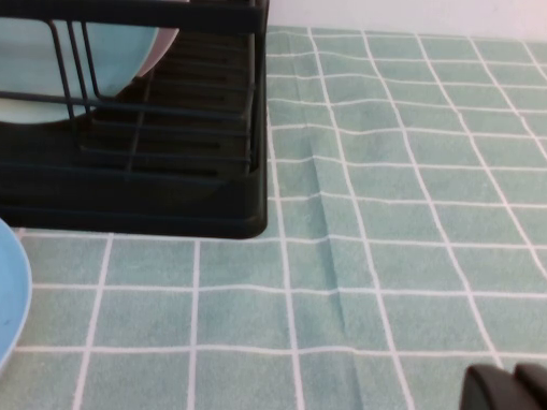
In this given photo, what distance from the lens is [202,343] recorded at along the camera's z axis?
12.31 inches

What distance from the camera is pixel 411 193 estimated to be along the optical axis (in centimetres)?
42.9

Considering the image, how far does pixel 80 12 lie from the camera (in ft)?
0.958

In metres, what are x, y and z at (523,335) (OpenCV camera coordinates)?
(0.130, 0.068, 0.344)

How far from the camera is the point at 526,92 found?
1.846 ft

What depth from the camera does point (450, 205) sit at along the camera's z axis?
1.395 ft

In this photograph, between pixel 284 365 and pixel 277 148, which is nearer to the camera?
pixel 284 365

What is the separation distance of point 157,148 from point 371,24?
304 mm

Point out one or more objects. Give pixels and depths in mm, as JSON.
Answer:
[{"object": "green grid cloth", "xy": [413, 180], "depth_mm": 442}]

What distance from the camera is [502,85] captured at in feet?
1.866

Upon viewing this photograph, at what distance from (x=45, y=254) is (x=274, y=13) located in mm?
363

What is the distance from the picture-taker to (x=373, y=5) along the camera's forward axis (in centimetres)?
62.1

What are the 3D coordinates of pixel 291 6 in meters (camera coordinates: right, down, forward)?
(0.017, -0.184, 0.616)

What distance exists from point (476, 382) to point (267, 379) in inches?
8.06

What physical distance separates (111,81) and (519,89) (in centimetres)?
34.4

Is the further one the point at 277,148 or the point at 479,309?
the point at 277,148

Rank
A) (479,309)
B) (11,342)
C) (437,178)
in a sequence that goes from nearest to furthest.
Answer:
1. (11,342)
2. (479,309)
3. (437,178)

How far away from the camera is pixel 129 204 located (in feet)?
1.184
